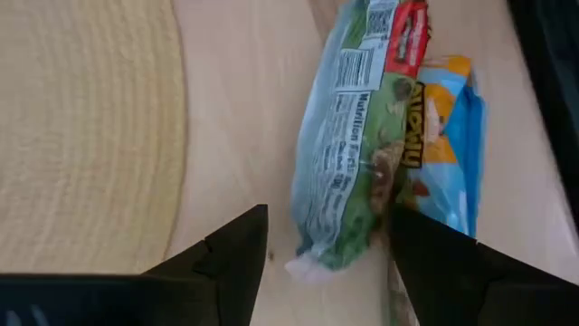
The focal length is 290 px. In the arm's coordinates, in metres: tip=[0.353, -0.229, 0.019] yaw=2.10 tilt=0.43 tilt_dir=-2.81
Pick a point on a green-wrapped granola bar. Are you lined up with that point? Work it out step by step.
Green-wrapped granola bar: pixel (348, 155)
Where the gripper would land: (318, 216)
Error right in the picture ~ 0.011 m
Error up in the picture ~ 0.023 m
Picture right, in the arm's axes = (cos(yaw), sin(yaw)) = (cos(2.10), sin(2.10)) = (-0.505, 0.863)
Picture up, in the arm's axes = (-sin(yaw), cos(yaw)) = (-0.863, -0.505)
Move = error right * picture right + error up * picture up = 0.011 * (-0.505, 0.863) + 0.023 * (-0.863, -0.505) = (-0.025, -0.002) m
New position = tip + move = (0.353, -0.229) + (-0.025, -0.002) = (0.328, -0.231) m
Length of the move = sqrt((-0.025)**2 + (-0.002)**2) = 0.025 m
Lined up (within 0.02 m)? 0.025 >= 0.02, so no
